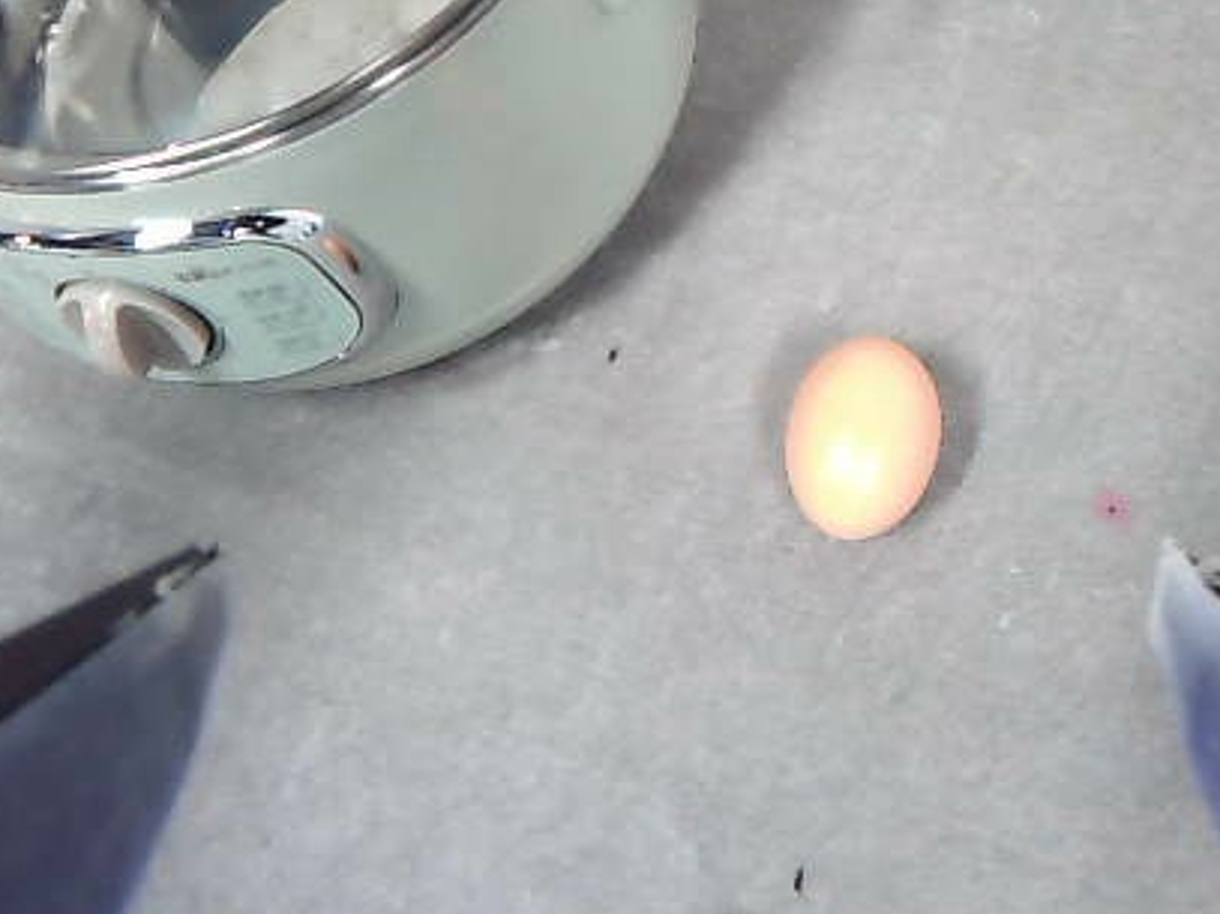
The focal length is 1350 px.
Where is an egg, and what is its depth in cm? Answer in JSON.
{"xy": [861, 439], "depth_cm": 36.7}
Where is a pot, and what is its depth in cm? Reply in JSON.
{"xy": [523, 151], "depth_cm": 36.4}
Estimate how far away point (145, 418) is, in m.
0.446
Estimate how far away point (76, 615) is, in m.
0.110
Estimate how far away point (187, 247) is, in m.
0.336
